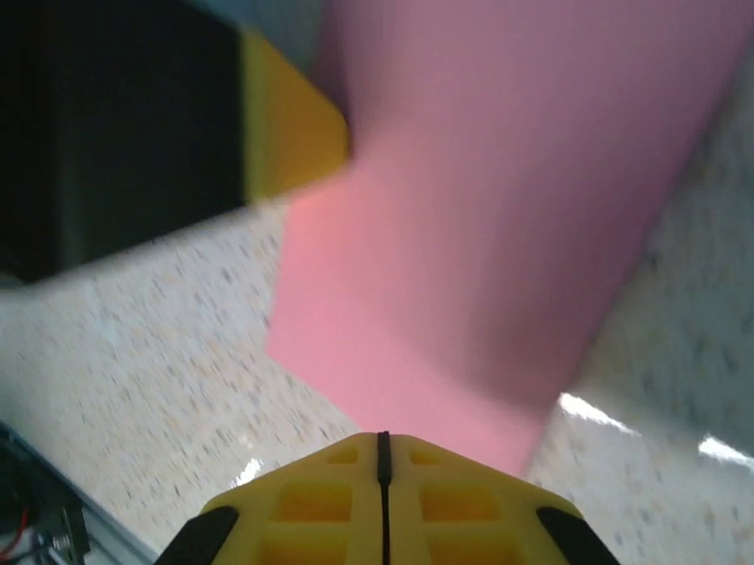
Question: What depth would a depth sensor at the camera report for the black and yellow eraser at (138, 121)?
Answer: 0.082m

